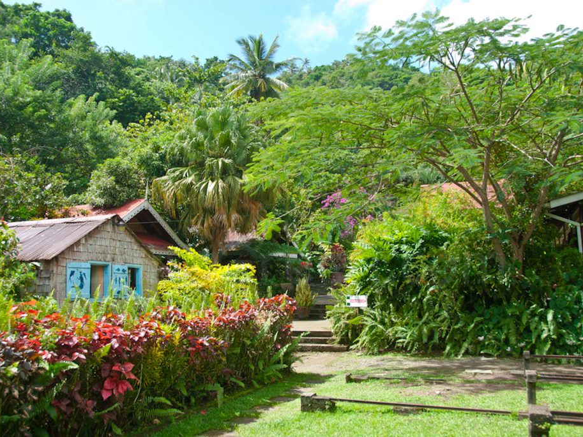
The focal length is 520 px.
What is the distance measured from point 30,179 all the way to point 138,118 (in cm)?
1812

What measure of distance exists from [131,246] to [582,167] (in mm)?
10253

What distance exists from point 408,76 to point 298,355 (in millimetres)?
6507

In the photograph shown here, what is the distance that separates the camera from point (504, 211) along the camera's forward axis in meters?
11.3

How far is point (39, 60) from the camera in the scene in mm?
35539

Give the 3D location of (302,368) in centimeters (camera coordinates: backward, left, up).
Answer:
(-990, -20, -285)

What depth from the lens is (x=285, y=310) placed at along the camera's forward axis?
9258 mm

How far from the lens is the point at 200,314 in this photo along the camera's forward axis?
7.18 meters

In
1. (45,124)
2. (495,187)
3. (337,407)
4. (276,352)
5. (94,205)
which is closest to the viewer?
(337,407)

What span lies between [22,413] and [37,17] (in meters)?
46.8

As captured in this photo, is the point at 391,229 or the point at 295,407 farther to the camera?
the point at 391,229

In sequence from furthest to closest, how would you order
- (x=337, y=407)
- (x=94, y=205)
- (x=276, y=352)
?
(x=94, y=205) > (x=276, y=352) > (x=337, y=407)

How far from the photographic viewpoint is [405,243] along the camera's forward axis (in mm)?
11683

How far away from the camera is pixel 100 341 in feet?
15.3

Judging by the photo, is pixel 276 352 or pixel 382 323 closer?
pixel 276 352

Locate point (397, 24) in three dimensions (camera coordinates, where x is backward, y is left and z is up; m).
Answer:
(-8.71, -1.77, 3.24)

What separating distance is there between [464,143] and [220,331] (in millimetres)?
4711

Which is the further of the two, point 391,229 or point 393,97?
point 391,229

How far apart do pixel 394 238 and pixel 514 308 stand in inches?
112

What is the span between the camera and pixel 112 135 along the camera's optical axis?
30792 mm

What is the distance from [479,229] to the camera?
1078cm

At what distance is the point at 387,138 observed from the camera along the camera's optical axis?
28.9 feet

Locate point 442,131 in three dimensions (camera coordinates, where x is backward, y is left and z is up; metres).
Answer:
(-8.68, -2.51, 1.44)
